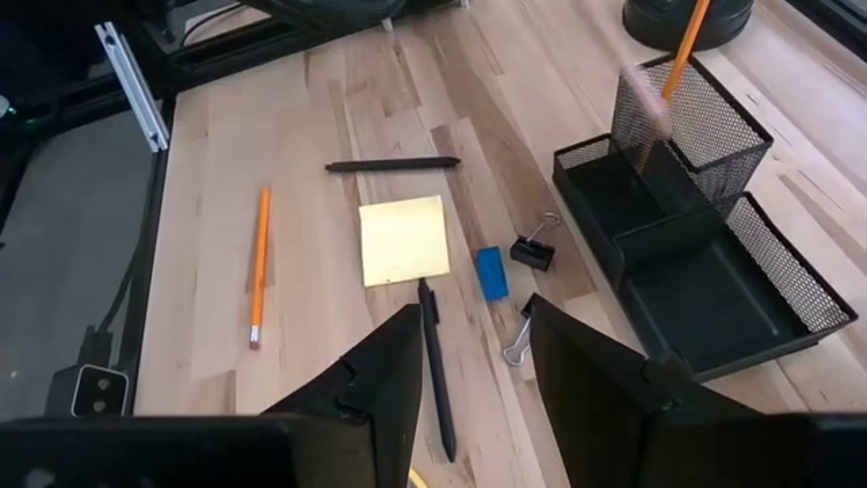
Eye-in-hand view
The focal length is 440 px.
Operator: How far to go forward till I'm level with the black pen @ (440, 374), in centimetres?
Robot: About 18.0 cm
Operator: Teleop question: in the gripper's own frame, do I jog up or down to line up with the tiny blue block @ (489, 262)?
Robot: Down
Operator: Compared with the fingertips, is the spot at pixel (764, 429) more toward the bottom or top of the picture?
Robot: Bottom
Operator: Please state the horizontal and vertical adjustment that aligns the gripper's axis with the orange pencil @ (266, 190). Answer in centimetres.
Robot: Left by 19.9 cm / down by 5.5 cm
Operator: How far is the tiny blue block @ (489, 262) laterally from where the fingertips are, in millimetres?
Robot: Right by 30 mm
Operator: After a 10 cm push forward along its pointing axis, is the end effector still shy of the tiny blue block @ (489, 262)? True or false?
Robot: True
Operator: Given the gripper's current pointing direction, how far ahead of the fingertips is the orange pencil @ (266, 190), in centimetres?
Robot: About 36.5 cm
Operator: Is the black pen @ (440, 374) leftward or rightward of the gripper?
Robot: Left
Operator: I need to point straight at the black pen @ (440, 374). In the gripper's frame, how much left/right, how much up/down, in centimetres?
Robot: Left by 1.1 cm / down by 15.2 cm
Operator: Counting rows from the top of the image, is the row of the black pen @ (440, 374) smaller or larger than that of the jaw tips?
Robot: Larger
